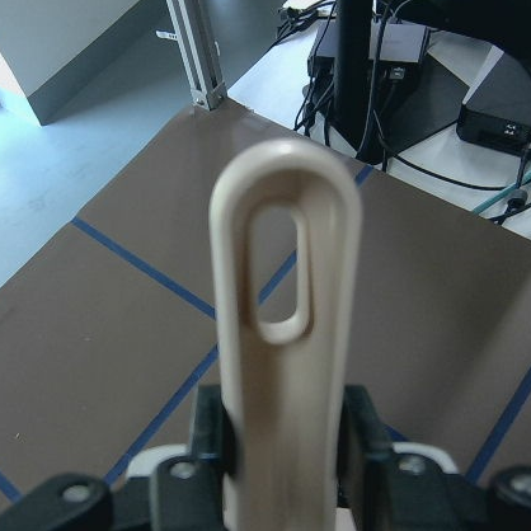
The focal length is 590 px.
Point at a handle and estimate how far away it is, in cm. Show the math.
Position in the image: (282, 366)
Endpoints: (220, 355), (344, 357)
Span in pixels = √((344 - 220)² + (357 - 355)²) = 124 px
Physical span ≈ 3.1 cm
Depth = focal length · physical span / span in pixels = 590 · 3.1 / 124 = 14.8 cm
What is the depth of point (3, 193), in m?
1.992
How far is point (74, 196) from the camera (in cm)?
195.0
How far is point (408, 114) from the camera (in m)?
0.768
